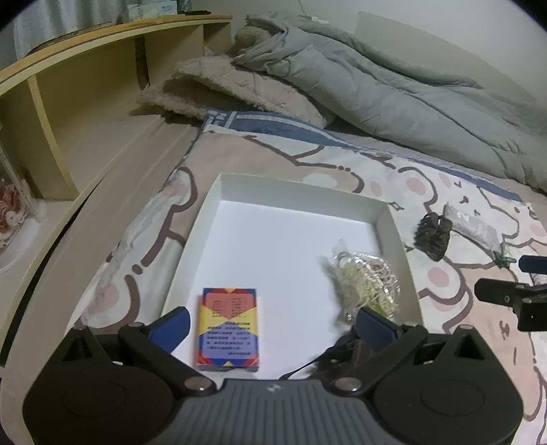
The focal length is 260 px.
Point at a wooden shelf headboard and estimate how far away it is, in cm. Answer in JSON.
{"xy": [85, 103], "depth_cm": 51.0}
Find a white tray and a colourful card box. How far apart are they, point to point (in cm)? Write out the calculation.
White tray: pixel (301, 187), depth ≈ 38.0 cm
Colourful card box: pixel (227, 330), depth ≈ 24.6 cm
Difference in the image plane ≈ 19.8 cm
Depth difference = 38.0 − 24.6 = 13.4 cm
Straight-line distance = √(difference in the image plane² + depth difference²) = √(19.8² + 13.4²) = 23.9 cm
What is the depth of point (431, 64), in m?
0.764
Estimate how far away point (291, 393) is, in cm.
5.8
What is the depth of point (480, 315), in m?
0.294
